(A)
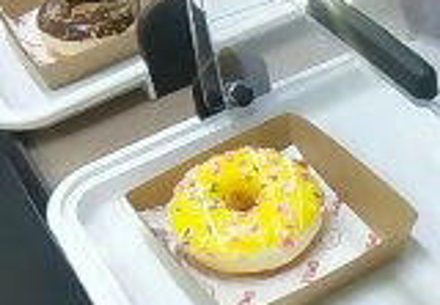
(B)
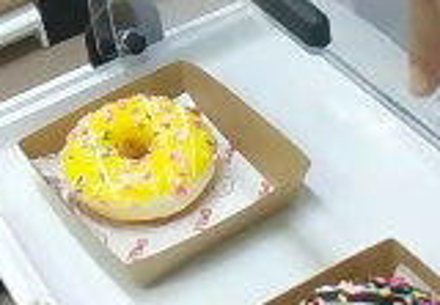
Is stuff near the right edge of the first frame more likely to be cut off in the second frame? No.
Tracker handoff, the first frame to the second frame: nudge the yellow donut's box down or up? Up.
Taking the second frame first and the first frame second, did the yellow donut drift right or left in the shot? Right.
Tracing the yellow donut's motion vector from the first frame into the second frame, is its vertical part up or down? Up.
